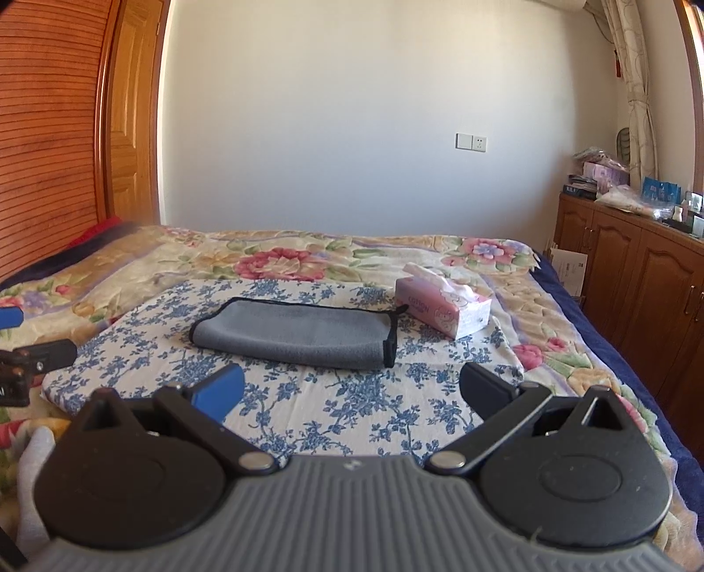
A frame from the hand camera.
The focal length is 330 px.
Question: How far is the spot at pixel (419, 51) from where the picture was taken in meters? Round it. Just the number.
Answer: 1.4

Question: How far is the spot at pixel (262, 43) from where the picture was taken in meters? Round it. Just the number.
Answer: 1.4

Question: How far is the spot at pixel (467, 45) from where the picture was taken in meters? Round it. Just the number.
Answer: 1.3

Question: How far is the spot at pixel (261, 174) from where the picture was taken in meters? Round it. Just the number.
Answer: 1.7

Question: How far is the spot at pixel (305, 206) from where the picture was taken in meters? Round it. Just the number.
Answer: 1.8

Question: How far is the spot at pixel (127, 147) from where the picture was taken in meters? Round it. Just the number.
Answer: 1.4

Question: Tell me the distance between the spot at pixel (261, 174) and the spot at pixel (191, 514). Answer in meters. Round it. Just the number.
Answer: 1.9

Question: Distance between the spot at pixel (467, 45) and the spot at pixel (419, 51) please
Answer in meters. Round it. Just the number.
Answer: 0.3

